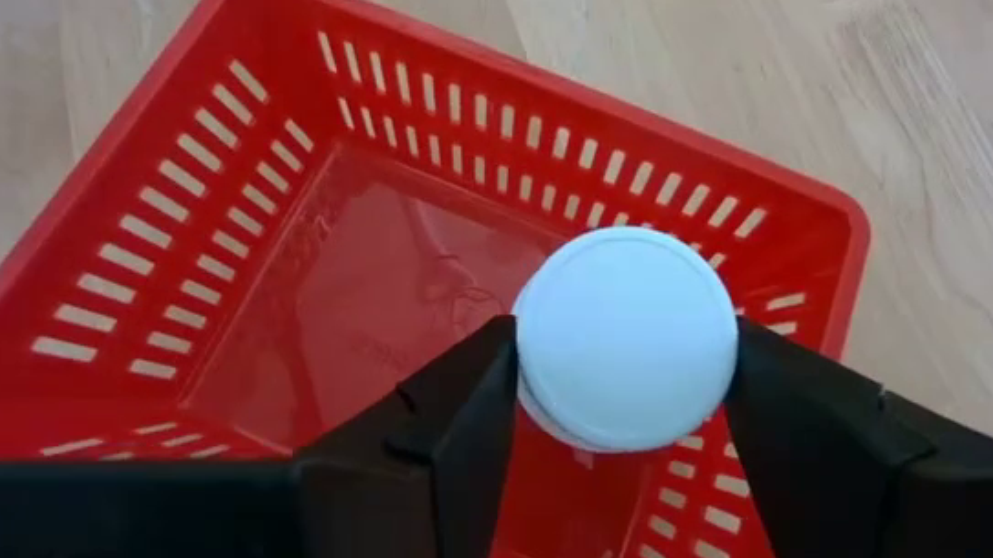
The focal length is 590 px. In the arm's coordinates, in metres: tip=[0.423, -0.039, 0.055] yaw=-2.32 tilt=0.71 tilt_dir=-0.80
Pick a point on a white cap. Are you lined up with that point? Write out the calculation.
White cap: pixel (622, 310)
Spot straight below the gripper: (614, 337)
Error right in the image ≈ 0.000 m
Error up in the image ≈ 0.001 m
Image right, in the arm's axes = (cos(yaw), sin(yaw)) = (cos(-2.32), sin(-2.32)) = (-0.681, -0.732)
Image up, in the arm's axes = (-sin(yaw), cos(yaw)) = (0.732, -0.681)
Move = error right × image right + error up × image up = 0.000 × (-0.681, -0.732) + 0.001 × (0.732, -0.681) = (0.001, -0.001) m
Goal = tip + move = (0.423, -0.039) + (0.001, -0.001) = (0.424, -0.040) m
Length of the move = √(0.001² + (-0.001)²) = 0.001 m
Lined up (within 0.02 m)? 0.001 < 0.02, so yes
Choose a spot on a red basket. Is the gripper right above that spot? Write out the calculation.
Red basket: pixel (322, 196)
Spot straight below the gripper: (614, 337)
Error right in the image ≈ -0.076 m
Error up in the image ≈ 0.049 m
Image right, in the arm's axes = (cos(yaw), sin(yaw)) = (cos(-2.32), sin(-2.32)) = (-0.681, -0.732)
Image up, in the arm's axes = (-sin(yaw), cos(yaw)) = (0.732, -0.681)
Move = error right × image right + error up × image up = -0.076 × (-0.681, -0.732) + 0.049 × (0.732, -0.681) = (0.088, 0.022) m
Goal = tip + move = (0.423, -0.039) + (0.088, 0.022) = (0.511, -0.017) m
Length of the move = √(0.088² + 0.022²) = 0.091 m
Lined up (within 0.02 m)? 0.091 ≥ 0.02, so no
